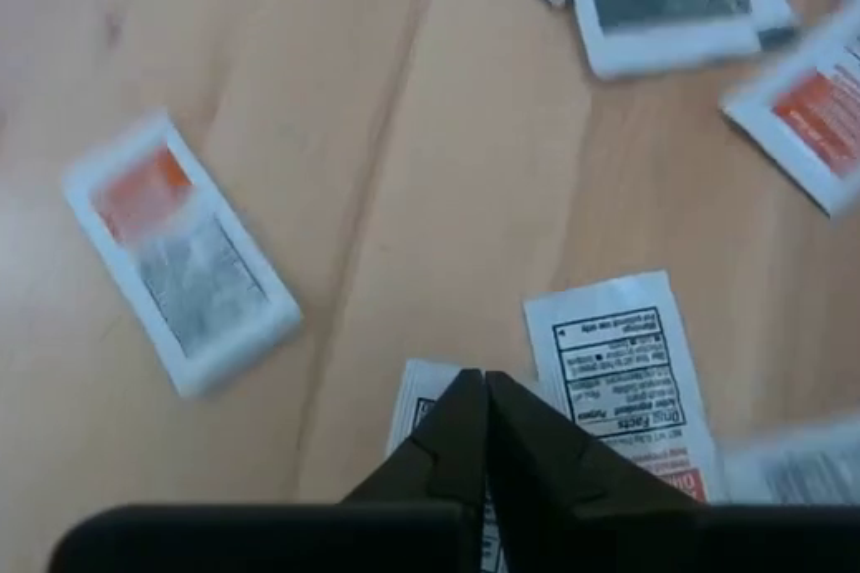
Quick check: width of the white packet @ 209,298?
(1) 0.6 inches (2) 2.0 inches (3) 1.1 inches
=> 3
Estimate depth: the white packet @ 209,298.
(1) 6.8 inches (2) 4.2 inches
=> 2
